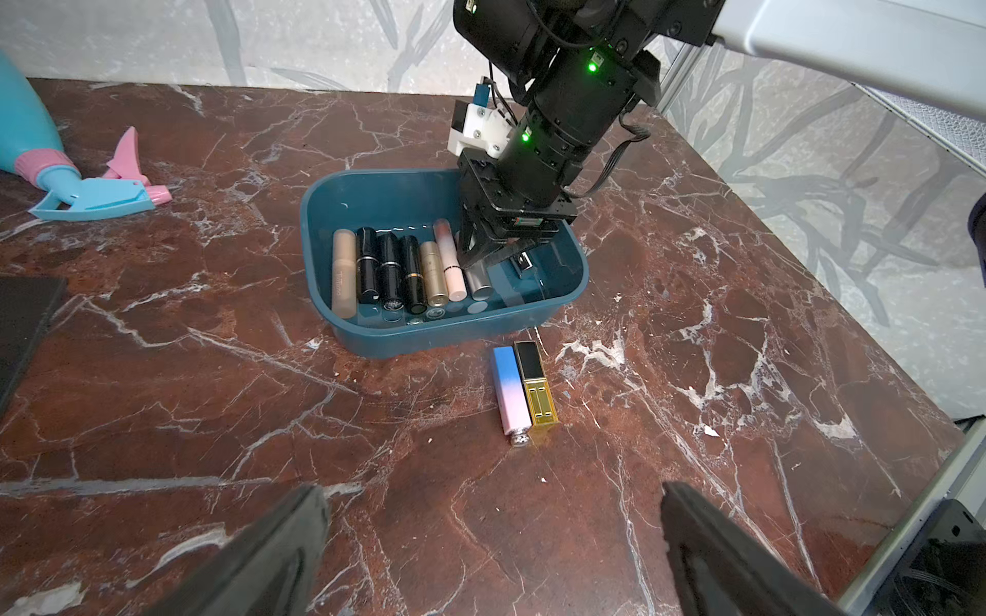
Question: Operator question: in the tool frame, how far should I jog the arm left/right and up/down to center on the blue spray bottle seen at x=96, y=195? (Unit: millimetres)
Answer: left 333, then up 35

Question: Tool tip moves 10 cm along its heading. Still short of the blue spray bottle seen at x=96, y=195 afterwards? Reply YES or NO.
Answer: YES.

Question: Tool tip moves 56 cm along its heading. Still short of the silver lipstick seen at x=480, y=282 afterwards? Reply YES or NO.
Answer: NO.

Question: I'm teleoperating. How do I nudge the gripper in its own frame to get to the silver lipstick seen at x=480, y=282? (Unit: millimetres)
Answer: left 10, then down 50, then forward 261

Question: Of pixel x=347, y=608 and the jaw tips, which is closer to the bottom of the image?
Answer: Pixel x=347, y=608.

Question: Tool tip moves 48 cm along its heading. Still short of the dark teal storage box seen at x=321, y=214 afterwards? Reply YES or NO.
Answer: NO.

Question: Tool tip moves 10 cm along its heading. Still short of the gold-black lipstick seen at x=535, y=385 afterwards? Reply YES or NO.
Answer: YES.

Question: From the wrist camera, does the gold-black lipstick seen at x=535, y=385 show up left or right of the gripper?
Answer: right

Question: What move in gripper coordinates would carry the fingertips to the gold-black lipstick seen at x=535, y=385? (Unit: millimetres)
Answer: right 39, then down 107, then forward 180

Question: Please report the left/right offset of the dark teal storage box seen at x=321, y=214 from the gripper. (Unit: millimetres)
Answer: left 153

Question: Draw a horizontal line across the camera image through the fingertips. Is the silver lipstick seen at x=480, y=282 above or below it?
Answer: Above.

